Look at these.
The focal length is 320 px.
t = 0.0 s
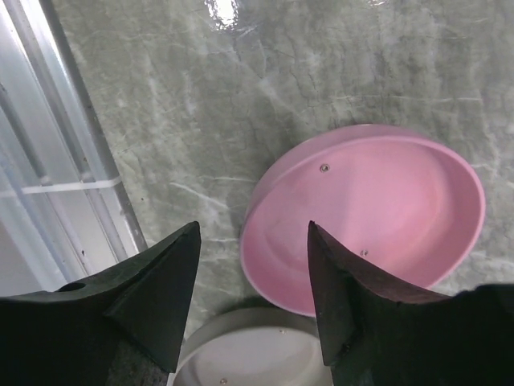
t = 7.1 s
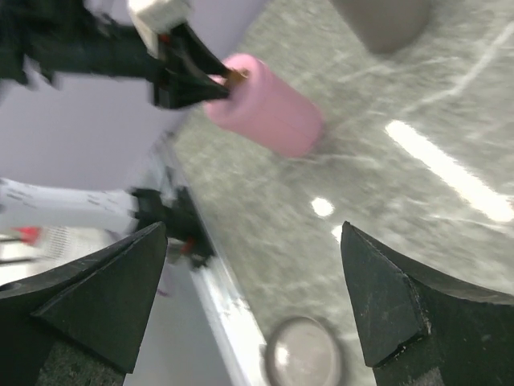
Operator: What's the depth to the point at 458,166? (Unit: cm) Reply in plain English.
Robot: That's 37.3cm.
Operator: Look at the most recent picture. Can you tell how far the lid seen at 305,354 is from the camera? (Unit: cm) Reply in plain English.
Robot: Estimated at 44.8cm.
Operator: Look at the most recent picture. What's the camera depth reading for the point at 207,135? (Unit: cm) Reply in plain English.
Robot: Close to 72.3cm.
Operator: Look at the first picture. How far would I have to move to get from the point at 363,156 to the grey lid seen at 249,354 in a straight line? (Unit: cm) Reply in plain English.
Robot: Around 17.8cm, point to point.
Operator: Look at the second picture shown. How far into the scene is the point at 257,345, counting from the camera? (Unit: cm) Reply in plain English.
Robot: The point at 257,345 sits about 50.5cm away.
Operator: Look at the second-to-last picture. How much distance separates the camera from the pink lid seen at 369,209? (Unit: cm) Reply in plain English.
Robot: Looks like 16.7cm.
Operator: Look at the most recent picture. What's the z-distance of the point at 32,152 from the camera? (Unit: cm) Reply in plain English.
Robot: 72.6cm from the camera.
